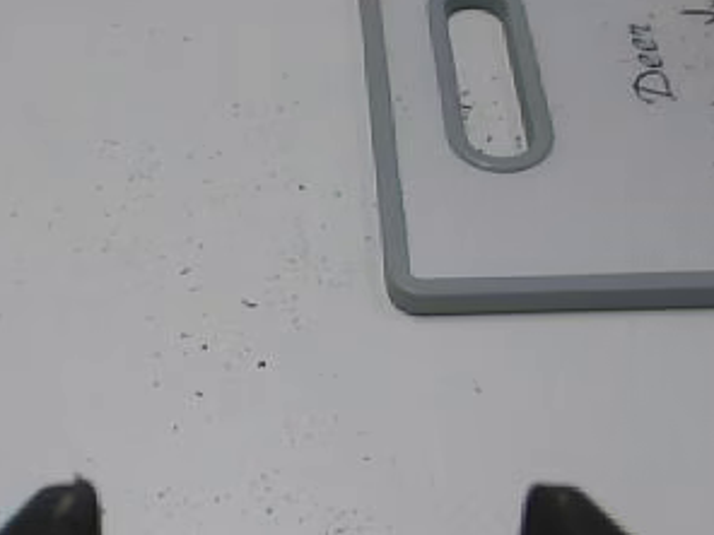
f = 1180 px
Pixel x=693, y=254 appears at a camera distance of 16.4 inches.
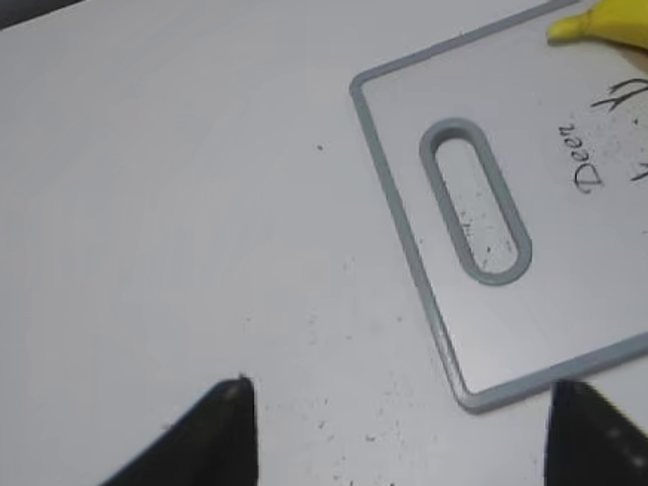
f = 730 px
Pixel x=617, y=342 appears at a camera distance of 14.0 inches.
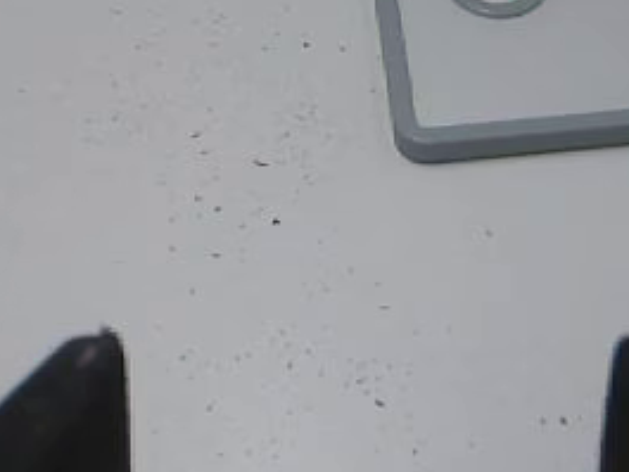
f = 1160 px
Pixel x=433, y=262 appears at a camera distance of 15.0 inches.
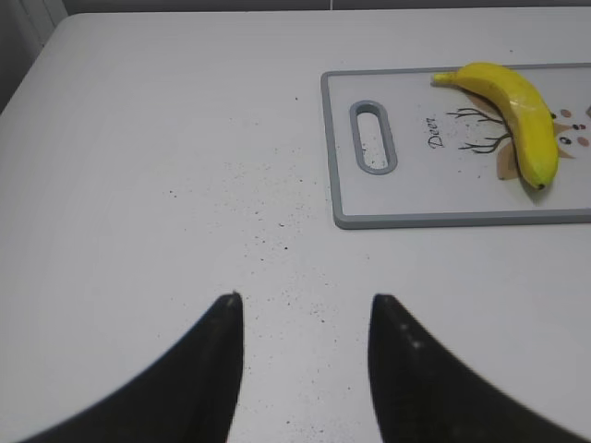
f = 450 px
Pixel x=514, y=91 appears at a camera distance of 18.0 inches.
